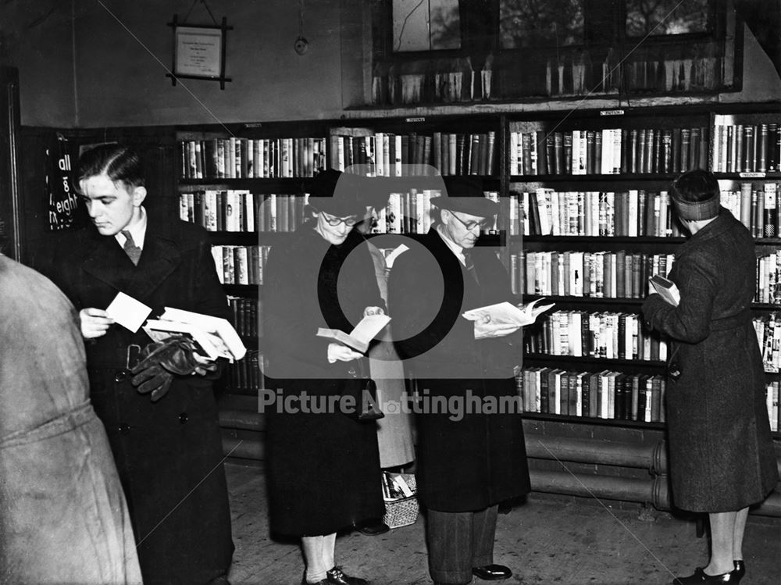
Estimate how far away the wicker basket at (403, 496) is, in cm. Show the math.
Edges: (399, 473), (401, 527)
Physical size ≈ 28.0 cm
Size in pixels = √((401 - 399)² + (527 - 473)²) = 54 px
Focal length ≈ 860 px
Distance = focal length × physical size / size in pixels = 860 × 28.0 / 54 = 445.9 cm
